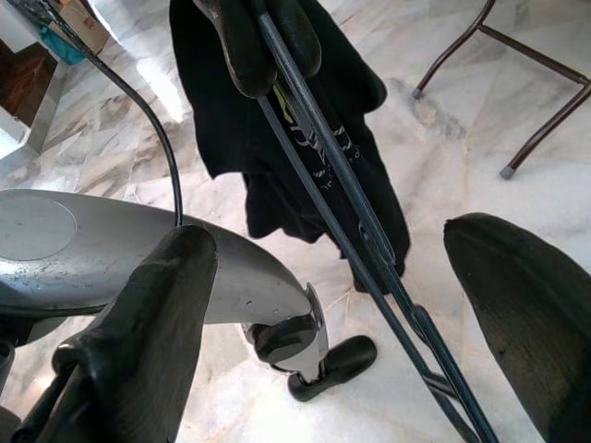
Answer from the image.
Q1. How far into the scene is pixel x=89, y=202, counting from the camera, in inches?
A1. Roughly 10.6 inches

Q2. Can you tell how much farther the camera is from pixel x=476, y=136 than from pixel x=298, y=16, in inches?
A2. Roughly 32.0 inches

Q3. How much further away from here is pixel x=264, y=336 than pixel x=369, y=74, in inches?
A3. Roughly 4.9 inches

Q4. Is pixel x=161, y=325 at a shallower depth than pixel x=331, y=422?
A4. Yes

Q5. Tell me how far it is between pixel x=369, y=74 and pixel x=161, y=325. Give it in inches.
A5. Roughly 11.2 inches

